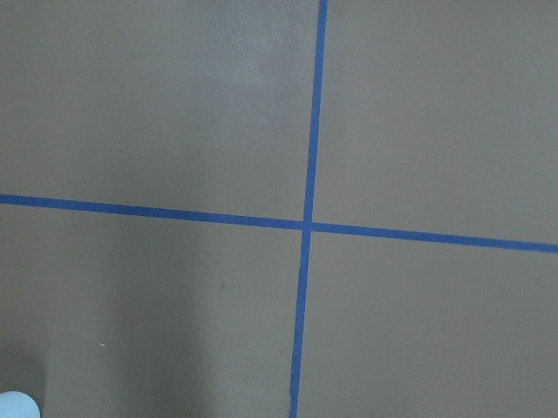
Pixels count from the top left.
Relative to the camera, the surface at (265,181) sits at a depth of 46.9cm.
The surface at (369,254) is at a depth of 47.5cm.
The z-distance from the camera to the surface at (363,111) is 49.5cm.
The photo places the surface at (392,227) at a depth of 48.2cm.
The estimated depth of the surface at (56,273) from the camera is 42.9cm.
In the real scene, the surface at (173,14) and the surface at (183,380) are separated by 42.1cm, point to point.
